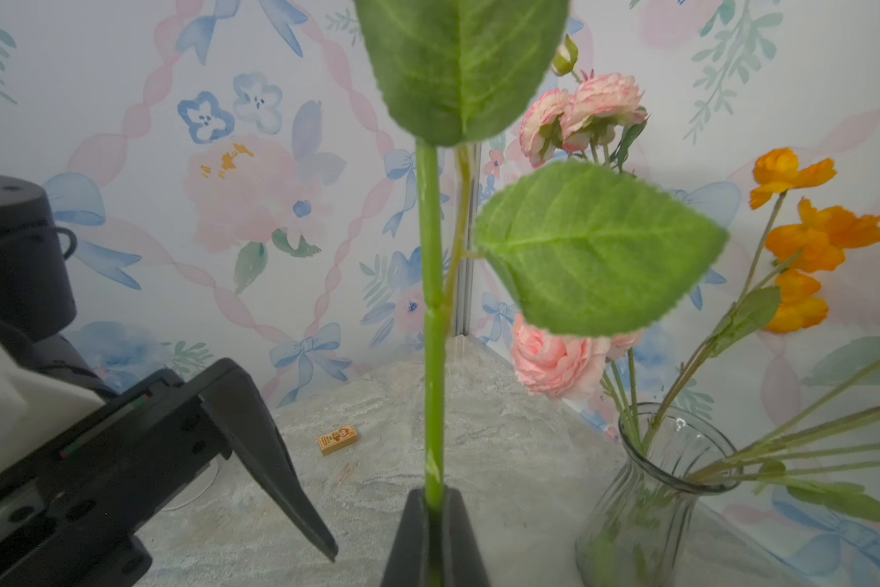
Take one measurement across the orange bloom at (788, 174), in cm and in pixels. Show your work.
Actual size ≈ 3.0 cm
Edges: (779, 149), (793, 188)
Apparent size = √((793 - 779)² + (188 - 149)²) = 41 px
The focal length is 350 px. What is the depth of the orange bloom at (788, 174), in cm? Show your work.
Depth = focal length × actual size / apparent size = 350 × 3.0 / 41 = 25.6 cm
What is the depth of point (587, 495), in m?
0.522
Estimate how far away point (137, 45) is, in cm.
41.7
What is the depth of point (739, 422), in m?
0.474
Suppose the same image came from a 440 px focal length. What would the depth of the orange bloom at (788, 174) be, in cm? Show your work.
Depth = focal length × actual size / apparent size = 440 × 3.0 / 41 = 32.2 cm
